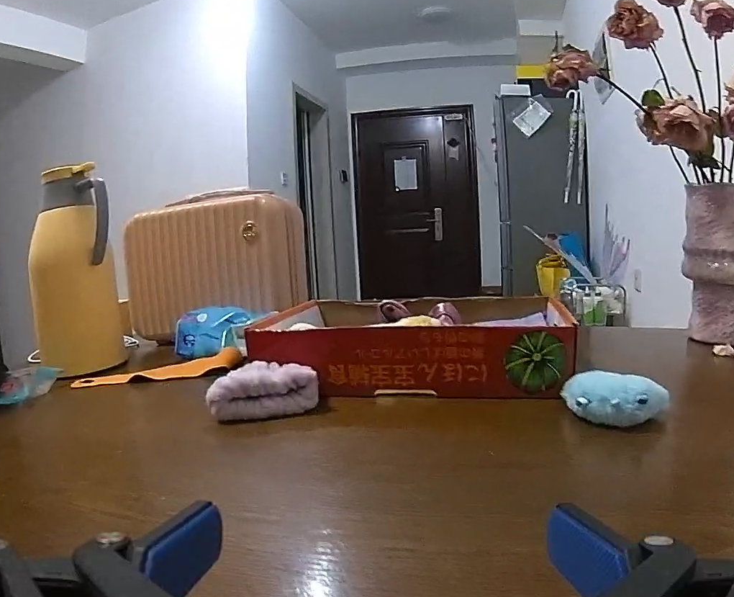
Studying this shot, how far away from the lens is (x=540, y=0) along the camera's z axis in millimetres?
3199

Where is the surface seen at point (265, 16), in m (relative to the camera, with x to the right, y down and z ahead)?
(-0.701, -1.963, 3.292)

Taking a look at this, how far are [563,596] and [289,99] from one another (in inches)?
156.17

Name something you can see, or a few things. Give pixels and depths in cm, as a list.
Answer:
- box [411,360]: 50.4 cm
- table [422,475]: 34.1 cm

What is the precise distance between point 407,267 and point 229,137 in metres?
2.519

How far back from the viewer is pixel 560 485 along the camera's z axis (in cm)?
30.6

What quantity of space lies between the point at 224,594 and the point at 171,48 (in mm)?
3660

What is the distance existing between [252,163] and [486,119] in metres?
2.638

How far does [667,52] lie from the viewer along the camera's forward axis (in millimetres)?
1372

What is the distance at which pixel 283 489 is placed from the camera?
0.331m

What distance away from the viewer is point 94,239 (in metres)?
0.695

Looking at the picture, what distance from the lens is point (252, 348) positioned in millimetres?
542

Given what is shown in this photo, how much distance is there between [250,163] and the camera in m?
3.156

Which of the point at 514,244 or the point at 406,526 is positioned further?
the point at 514,244

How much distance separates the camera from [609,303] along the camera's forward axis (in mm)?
2111

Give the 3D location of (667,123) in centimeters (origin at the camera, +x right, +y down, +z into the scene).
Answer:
(36.3, -23.1, 56.4)

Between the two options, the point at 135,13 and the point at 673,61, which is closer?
the point at 673,61

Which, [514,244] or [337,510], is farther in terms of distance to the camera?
[514,244]
